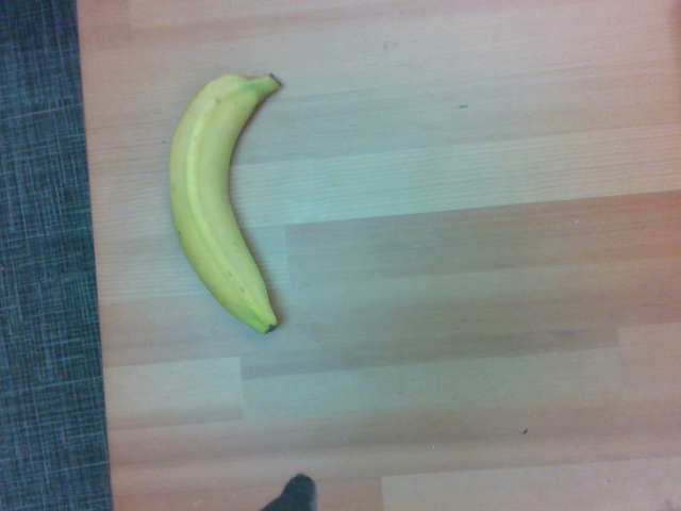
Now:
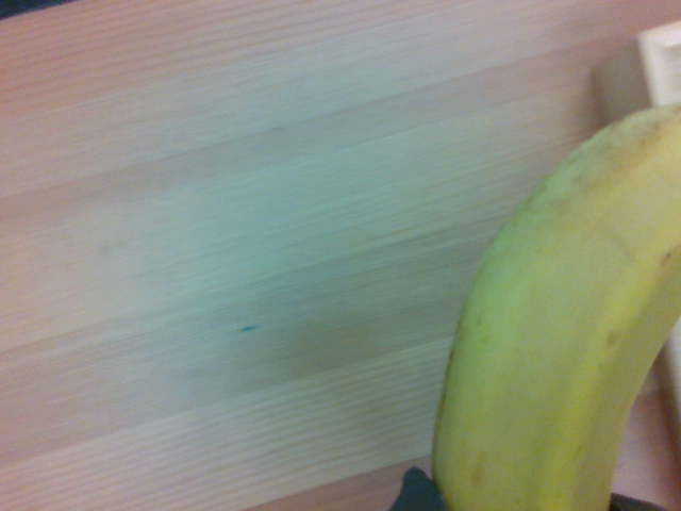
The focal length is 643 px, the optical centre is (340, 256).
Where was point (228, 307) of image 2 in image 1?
[453, 92]
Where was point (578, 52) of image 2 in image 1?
out of view
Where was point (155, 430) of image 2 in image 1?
[402, 154]
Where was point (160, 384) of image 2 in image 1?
[409, 129]
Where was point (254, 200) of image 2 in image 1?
[479, 34]
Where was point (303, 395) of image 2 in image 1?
[488, 149]
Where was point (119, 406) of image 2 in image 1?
[385, 137]
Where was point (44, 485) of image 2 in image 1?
[337, 173]
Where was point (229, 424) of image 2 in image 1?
[443, 157]
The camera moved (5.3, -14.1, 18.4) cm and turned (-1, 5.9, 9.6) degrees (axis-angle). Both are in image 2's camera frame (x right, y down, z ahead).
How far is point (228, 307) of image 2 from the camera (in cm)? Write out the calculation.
In image 1: (453, 92)
Lens distortion: small
Corrected for the turn = (453, 92) rotated by (1, -5.9, -9.6) degrees = (357, 71)
Disparity in y = 71 − 307 = -236 px
Pixels from centre = 71 − 256 = -185 px
Depth = (focal length × move down − pixels from centre × move ahead) ÷ disparity = (643 × (-14.1) − (-185) × 18.4) ÷ (-236) = (-9066.3 − (-3404)) ÷ (-236) = -5662.3 ÷ (-236) = 24.0 cm
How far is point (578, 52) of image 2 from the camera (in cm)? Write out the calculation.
In image 1: out of view, so can't triangulate
Depth ≈ 24.9 cm
